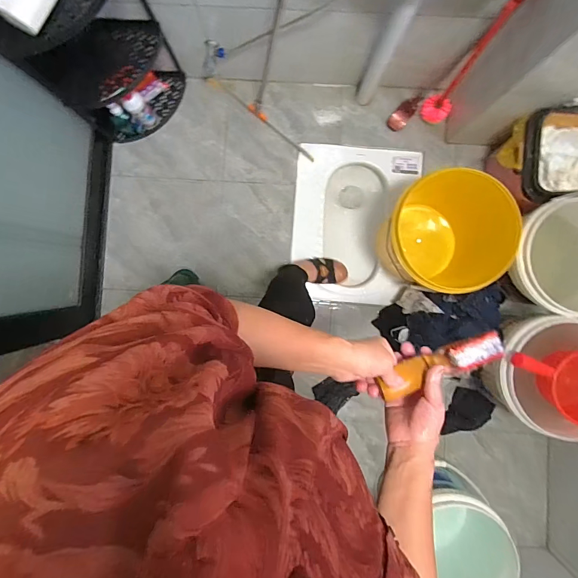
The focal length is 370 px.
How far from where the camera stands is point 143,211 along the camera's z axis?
124.0 cm

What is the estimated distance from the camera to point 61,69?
79.6 cm

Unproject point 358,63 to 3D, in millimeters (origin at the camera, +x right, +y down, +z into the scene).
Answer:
(222, -722, 1126)

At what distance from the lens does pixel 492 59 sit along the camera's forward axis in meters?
0.99

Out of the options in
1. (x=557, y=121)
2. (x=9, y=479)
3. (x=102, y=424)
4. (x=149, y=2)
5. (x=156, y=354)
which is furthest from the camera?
(x=557, y=121)

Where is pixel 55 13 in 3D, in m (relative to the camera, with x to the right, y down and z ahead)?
(-0.489, -0.577, 0.709)

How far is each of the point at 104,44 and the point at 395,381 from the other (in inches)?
43.81

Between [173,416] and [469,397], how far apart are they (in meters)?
1.30

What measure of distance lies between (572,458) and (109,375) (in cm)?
139.3

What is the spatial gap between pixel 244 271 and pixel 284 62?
687 millimetres

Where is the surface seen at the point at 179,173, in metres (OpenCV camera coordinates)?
(-0.386, -0.409, 1.244)

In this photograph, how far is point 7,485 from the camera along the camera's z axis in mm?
104

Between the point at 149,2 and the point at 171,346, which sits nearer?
the point at 171,346

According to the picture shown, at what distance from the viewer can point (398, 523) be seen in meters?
0.44

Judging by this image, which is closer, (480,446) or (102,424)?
(102,424)

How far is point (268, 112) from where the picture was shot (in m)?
1.20

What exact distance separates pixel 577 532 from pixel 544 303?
694 mm

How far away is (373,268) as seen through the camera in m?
1.31

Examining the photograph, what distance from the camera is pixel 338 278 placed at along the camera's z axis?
47.58 inches

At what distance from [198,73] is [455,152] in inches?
35.38

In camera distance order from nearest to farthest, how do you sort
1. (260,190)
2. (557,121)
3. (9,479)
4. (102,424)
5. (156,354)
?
(9,479)
(102,424)
(156,354)
(557,121)
(260,190)

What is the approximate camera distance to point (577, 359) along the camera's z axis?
93.5 centimetres

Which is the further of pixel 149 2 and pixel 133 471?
pixel 149 2
